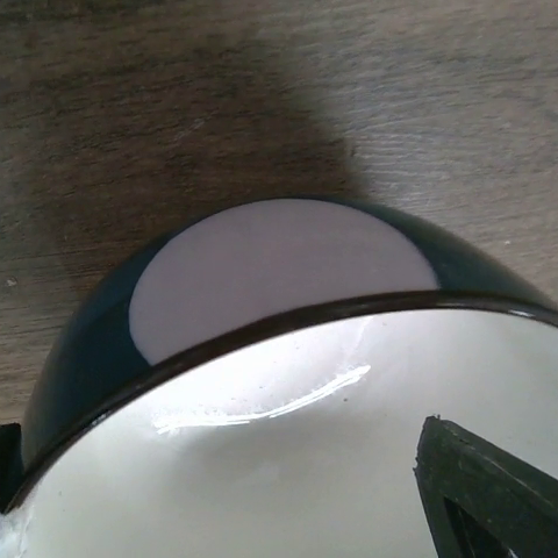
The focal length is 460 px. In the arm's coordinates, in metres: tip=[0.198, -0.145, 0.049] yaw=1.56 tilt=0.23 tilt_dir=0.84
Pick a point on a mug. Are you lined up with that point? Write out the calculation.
Mug: at (306, 377)
Where the gripper would land: (195, 323)
Error right in the image ~ 0.031 m
Error up in the image ~ -0.017 m
Image right, in the arm's axes = (cos(yaw), sin(yaw)) = (cos(1.56), sin(1.56)) = (0.011, 1.000)
Image up, in the arm's axes = (-sin(yaw), cos(yaw)) = (-1.000, 0.011)
Move = error right * image right + error up * image up = 0.031 * (0.011, 1.000) + (-0.017) * (-1.000, 0.011) = (0.017, 0.031) m
New position = tip + move = (0.198, -0.145) + (0.017, 0.031) = (0.215, -0.114) m
Distance to move = sqrt(0.017**2 + 0.031**2) = 0.035 m
Lined up (within 0.02 m)? 0.035 >= 0.02, so no
